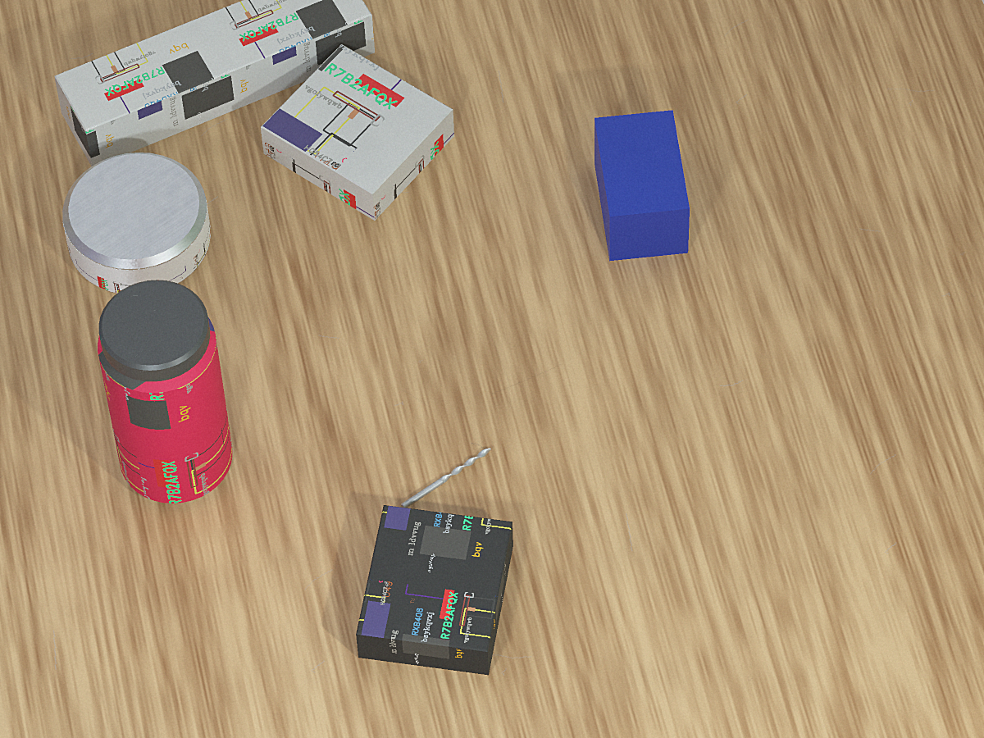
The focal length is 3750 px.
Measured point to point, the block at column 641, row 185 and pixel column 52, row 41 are 0.39 m apart.
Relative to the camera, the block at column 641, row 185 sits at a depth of 2.19 m.
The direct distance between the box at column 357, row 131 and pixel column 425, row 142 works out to 0.04 m.
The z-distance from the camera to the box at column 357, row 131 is 2.24 m.
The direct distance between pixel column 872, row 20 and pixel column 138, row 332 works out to 0.55 m.
